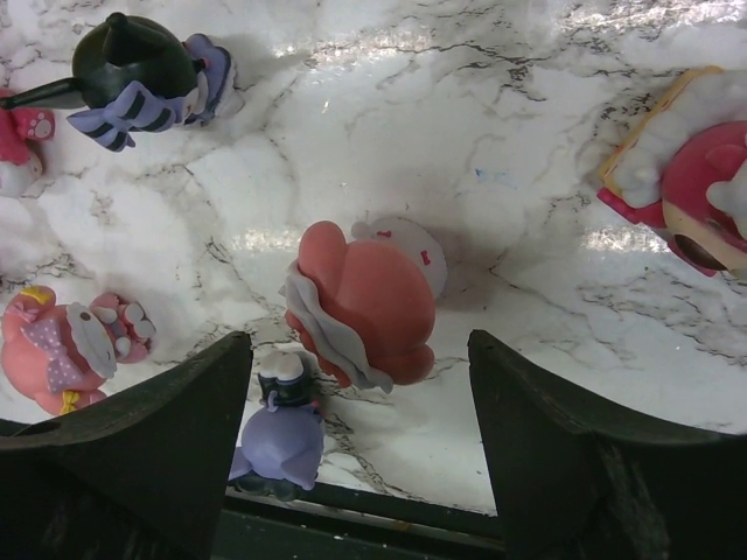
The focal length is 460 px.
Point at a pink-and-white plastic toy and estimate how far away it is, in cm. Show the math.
Location: (358, 296)
Edge pixels: (284, 289), (434, 312)
Apparent size = sqrt((434 - 284)^2 + (312 - 289)^2) = 152 px
Actual size ≈ 4.5 cm
Depth = focal length * actual size / apparent size = 460 * 4.5 / 152 = 13.6 cm
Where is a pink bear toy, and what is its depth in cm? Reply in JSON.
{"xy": [61, 349], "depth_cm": 17.8}
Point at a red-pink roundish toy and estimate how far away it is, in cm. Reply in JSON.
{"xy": [675, 177], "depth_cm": 10.7}
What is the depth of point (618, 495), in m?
0.06
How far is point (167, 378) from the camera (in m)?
0.10
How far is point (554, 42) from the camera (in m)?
0.14
